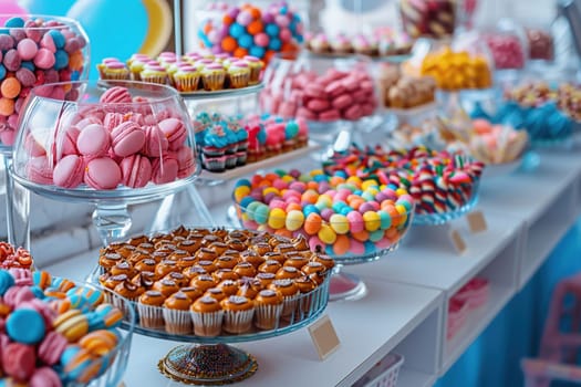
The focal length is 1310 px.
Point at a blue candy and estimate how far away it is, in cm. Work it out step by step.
Pixel: (26, 326)
Endpoints: (6, 321), (44, 331)
Size in pixels = √((44 − 6)² + (331 − 321)²) = 39 px
Physical size ≈ 4.2 cm
Depth = focal length × physical size ÷ size in pixels = 1310 × 4.2 ÷ 39 = 141.1 cm
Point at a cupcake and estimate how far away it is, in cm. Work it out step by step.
Pixel: (177, 314)
Endpoints: (177, 292), (178, 334)
Size in pixels = √((178 − 177)² + (334 − 292)²) = 42 px
Physical size ≈ 5.0 cm
Depth = focal length × physical size ÷ size in pixels = 1310 × 5.0 ÷ 42 = 156.0 cm
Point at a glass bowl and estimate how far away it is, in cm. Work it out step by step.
Pixel: (105, 140)
Endpoints: (17, 140), (194, 140)
Size in pixels = 194 − 17 = 177 px
Physical size ≈ 23.3 cm
Depth = focal length × physical size ÷ size in pixels = 1310 × 23.3 ÷ 177 = 172.4 cm
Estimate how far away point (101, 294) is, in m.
1.487
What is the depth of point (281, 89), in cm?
243.0
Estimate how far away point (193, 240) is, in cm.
174.5
